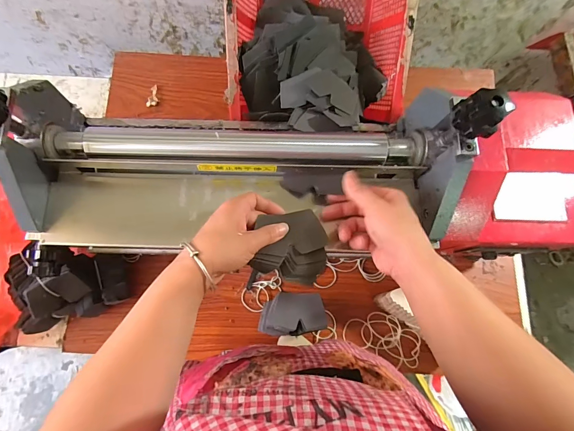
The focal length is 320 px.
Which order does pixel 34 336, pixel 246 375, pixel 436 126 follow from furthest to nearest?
pixel 34 336
pixel 436 126
pixel 246 375

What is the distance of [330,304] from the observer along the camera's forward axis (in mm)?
587

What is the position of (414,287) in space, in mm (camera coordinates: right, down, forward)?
(125, 72, 335)

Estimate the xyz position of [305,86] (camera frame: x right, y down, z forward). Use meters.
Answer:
(0.028, -0.208, 0.524)

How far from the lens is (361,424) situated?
0.701 feet

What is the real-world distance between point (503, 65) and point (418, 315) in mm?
904

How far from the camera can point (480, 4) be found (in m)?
0.757

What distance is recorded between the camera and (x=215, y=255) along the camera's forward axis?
306mm

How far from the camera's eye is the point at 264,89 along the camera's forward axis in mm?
554

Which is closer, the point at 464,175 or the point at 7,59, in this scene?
the point at 464,175

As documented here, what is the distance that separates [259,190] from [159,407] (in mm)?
269

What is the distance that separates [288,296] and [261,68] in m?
0.377

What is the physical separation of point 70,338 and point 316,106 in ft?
1.881

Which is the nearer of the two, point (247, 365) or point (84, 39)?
point (247, 365)

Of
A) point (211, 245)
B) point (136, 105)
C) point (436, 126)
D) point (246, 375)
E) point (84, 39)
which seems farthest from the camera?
point (84, 39)

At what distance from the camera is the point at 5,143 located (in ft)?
1.061

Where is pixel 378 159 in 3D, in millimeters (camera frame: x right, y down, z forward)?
(113, -70, 421)

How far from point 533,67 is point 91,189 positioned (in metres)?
1.120

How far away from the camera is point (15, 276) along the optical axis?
1.468 feet

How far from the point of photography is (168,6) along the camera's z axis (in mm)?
684

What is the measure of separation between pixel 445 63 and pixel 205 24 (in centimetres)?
64.5

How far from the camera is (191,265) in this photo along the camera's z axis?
0.297 m

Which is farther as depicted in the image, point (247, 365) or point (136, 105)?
point (136, 105)
